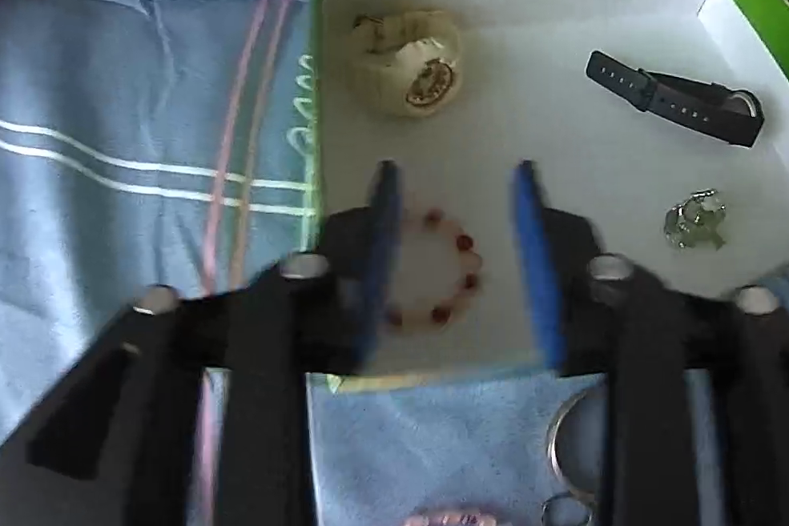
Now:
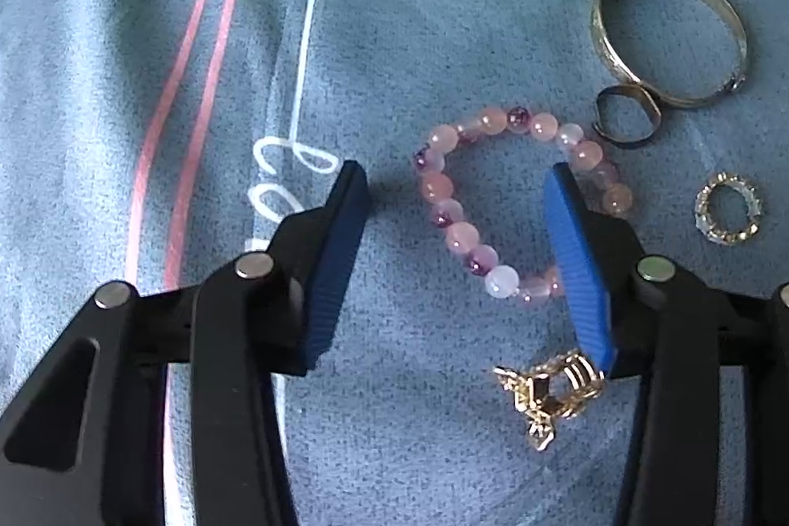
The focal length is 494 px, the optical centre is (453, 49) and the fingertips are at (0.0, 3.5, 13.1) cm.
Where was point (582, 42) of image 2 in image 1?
[538, 459]
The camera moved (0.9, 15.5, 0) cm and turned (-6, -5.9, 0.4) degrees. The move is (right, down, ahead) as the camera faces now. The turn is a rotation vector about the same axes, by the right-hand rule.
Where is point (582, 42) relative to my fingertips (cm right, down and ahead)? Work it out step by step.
Same point in image 1: (538, 459)
Lens distortion: too large to triangulate
Depth ≈ 16.0 cm
Right of the camera = (x - centre x) · depth / focal length = (582 - 453) · 16.0 / 494 = 4.2 cm
Down from the camera = (y - centre y) · depth / focal length = (42 - 49) · 16.0 / 494 = -0.2 cm
From the fingertips = (right, down, depth) - fingertips = (4.2, -0.2, 16.0) - (0.0, 3.5, 13.1) = (4.2, -3.7, 2.9) cm
Is that point where the fingertips would close? no
